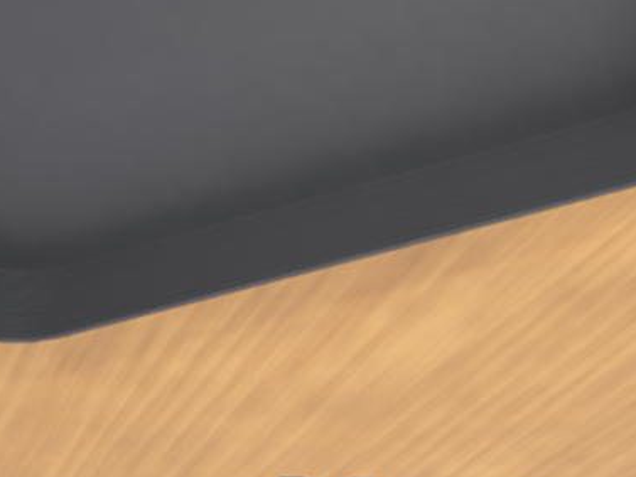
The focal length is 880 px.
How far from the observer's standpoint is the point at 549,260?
351 mm

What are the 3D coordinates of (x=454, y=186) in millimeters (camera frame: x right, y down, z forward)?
(44, -17, 286)

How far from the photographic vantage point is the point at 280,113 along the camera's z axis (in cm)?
26.8

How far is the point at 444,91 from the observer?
268mm

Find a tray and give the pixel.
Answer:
[253,39]

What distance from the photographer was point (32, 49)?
0.239 m

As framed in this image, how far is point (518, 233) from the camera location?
0.334m

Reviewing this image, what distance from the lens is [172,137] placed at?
27.0 cm

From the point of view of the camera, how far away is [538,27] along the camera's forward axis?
253mm

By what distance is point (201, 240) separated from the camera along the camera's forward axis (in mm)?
303
